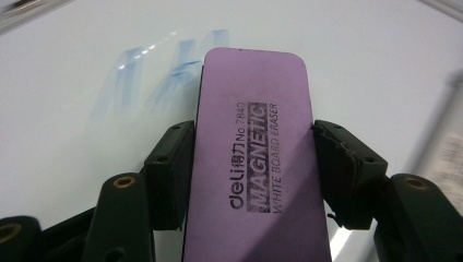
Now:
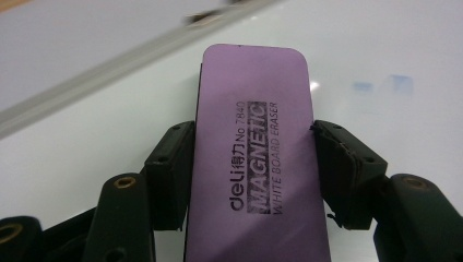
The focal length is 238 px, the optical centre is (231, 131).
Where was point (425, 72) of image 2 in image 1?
[242, 25]
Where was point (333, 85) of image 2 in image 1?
[163, 47]
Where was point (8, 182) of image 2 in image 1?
out of view
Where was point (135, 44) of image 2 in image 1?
out of view
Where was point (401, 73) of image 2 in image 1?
[223, 29]
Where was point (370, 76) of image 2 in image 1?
[196, 35]
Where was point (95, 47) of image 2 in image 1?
out of view
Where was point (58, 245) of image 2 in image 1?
on the gripper
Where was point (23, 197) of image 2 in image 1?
out of view
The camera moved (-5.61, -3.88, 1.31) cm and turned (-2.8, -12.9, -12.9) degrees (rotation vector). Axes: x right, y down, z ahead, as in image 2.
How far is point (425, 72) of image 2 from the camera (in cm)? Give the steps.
Same point in image 1: (242, 25)
Lens distortion: small
Corrected for the turn = (242, 25) rotated by (2.8, 12.9, 12.9) degrees = (325, 17)
Parallax in x = 325 − 425 = -100 px
Pixels from centre = 325 − 231 = 94 px
Depth = (focal length × move right − pixels from centre × move ahead) / parallax = (238 × (-5.61) − 94 × 1.31) / (-100) = (-1335.18 − 123.14) / (-100) = -1458.32 / (-100) = 14.6 cm
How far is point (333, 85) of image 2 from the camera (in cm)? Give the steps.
Same point in image 1: (163, 47)
Lens distortion: small
Corrected for the turn = (163, 47) rotated by (2.8, 12.9, 12.9) degrees = (238, 29)
Parallax in x = 238 − 333 = -95 px
Pixels from centre = 238 − 231 = 7 px
Depth = (focal length × move right − pixels from centre × move ahead) / parallax = (238 × (-5.61) − 7 × 1.31) / (-95) = (-1335.18 − 9.17) / (-95) = -1344.35 / (-95) = 14.2 cm
